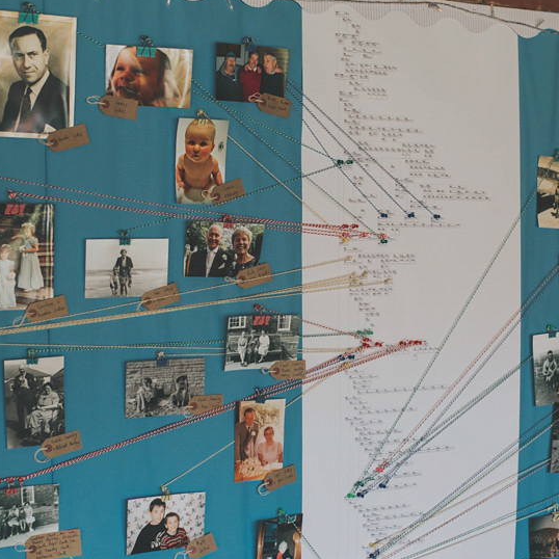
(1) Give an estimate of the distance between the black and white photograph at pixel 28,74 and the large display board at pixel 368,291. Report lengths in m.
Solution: 0.68 m
